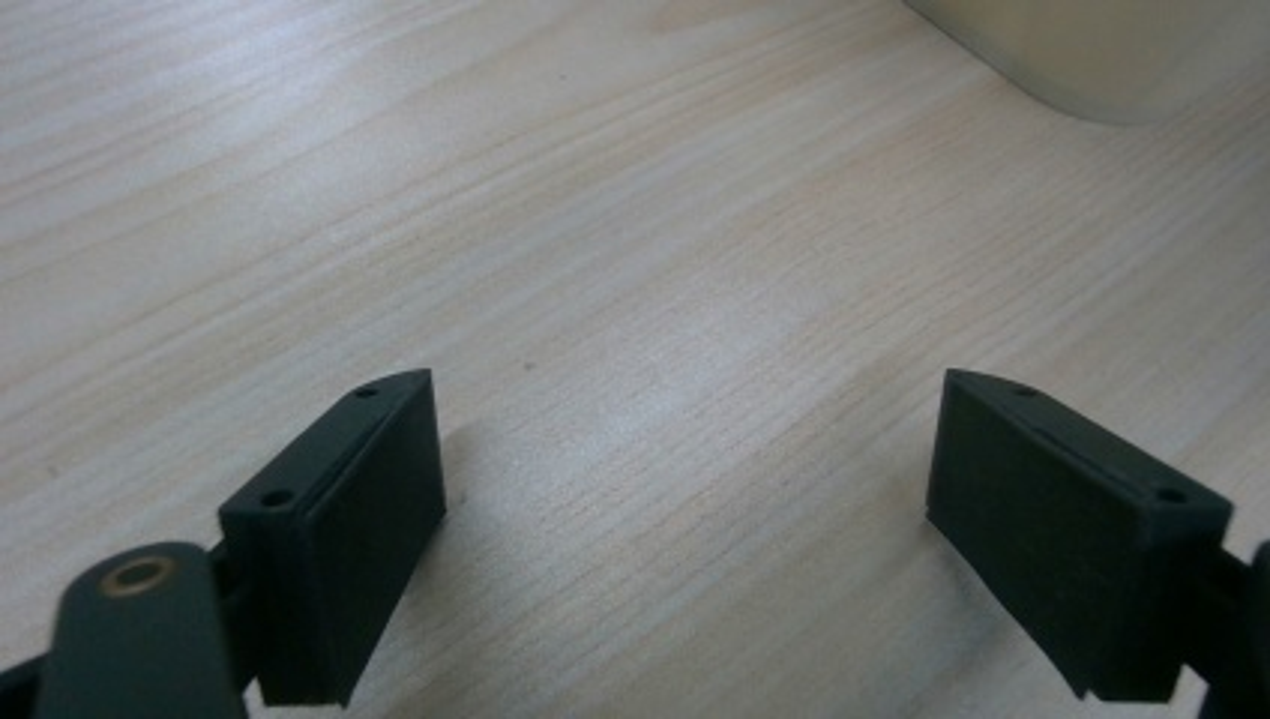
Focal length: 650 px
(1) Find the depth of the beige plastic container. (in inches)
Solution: About 5.3 inches.
